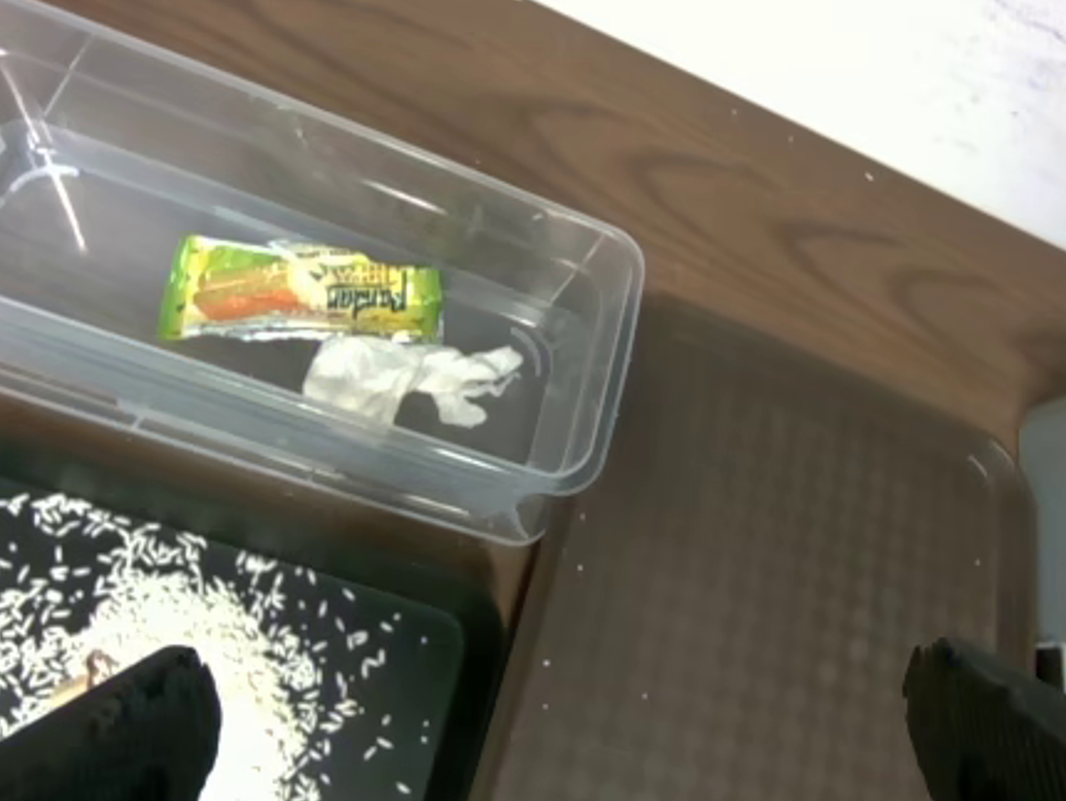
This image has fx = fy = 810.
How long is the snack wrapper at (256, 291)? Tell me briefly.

I'd say 5 inches.

